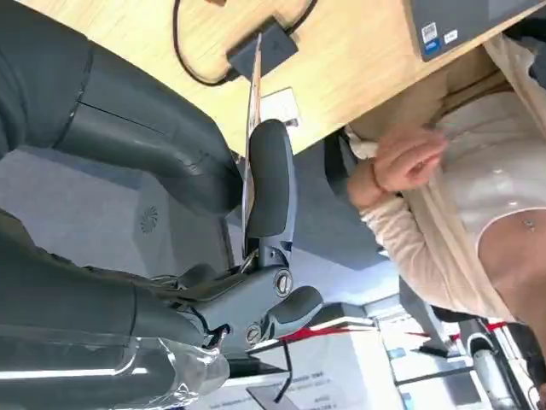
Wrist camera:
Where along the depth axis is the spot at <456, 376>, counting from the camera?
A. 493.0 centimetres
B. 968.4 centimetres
A
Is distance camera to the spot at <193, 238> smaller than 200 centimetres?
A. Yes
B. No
A
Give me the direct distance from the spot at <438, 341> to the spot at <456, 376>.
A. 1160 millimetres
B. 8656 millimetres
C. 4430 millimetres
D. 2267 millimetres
D
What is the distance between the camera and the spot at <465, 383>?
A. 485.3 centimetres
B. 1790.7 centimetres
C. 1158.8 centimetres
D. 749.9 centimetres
A
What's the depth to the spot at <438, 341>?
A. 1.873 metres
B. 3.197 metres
B
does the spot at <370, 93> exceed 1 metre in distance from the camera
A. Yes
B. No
B
